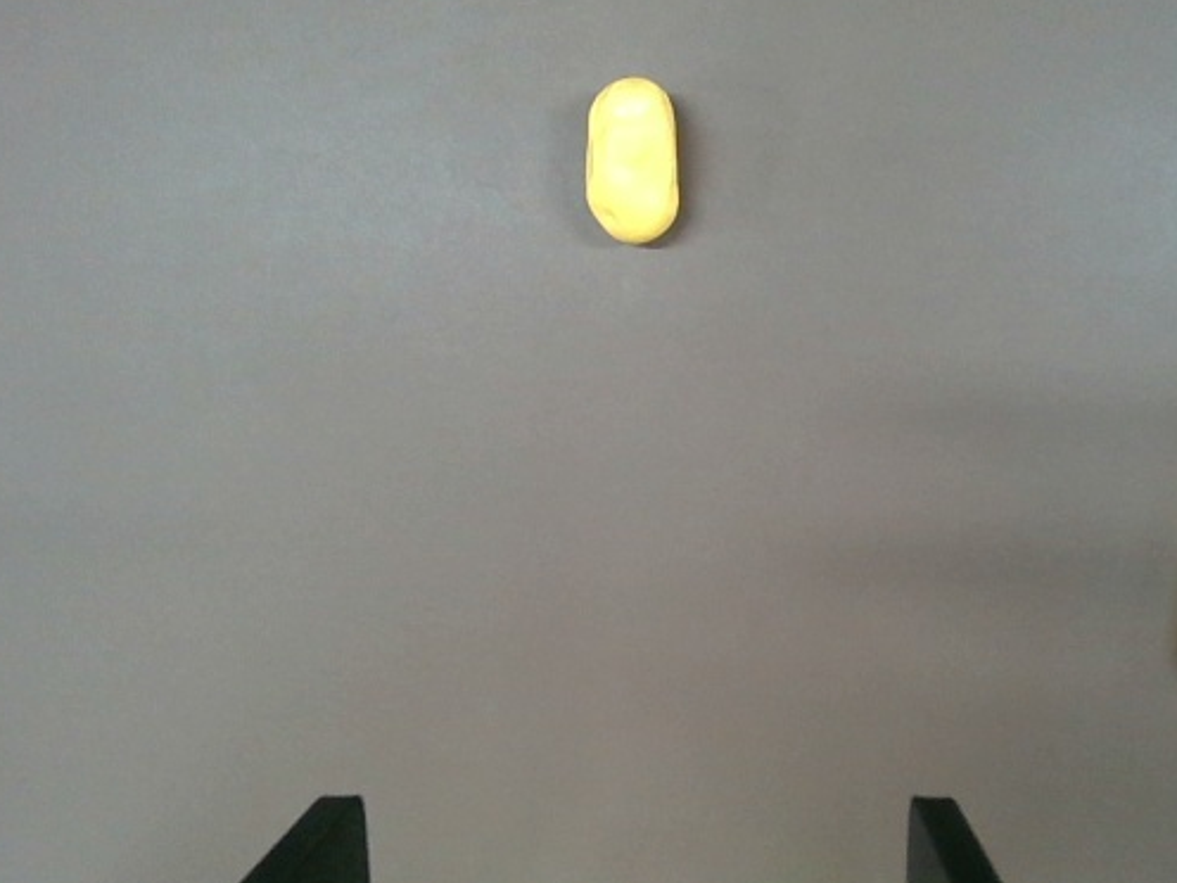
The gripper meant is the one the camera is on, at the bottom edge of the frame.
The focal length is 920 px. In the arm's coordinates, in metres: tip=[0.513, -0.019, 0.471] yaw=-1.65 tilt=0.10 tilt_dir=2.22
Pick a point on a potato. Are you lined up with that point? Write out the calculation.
Potato: pixel (634, 160)
Where the gripper would land: (731, 501)
Offset right in the image ≈ -0.048 m
Offset up in the image ≈ 0.201 m
Image right, in the arm's axes = (cos(yaw), sin(yaw)) = (cos(-1.65), sin(-1.65)) = (-0.079, -0.997)
Image up, in the arm's axes = (-sin(yaw), cos(yaw)) = (0.997, -0.079)
Move = offset right × image right + offset up × image up = -0.048 × (-0.079, -0.997) + 0.201 × (0.997, -0.079) = (0.204, 0.032) m
Target = tip + move = (0.513, -0.019) + (0.204, 0.032) = (0.717, 0.013) m
Distance to move = √(0.204² + 0.032²) = 0.206 m
Lined up (within 0.02 m)? 0.206 ≥ 0.02, so no
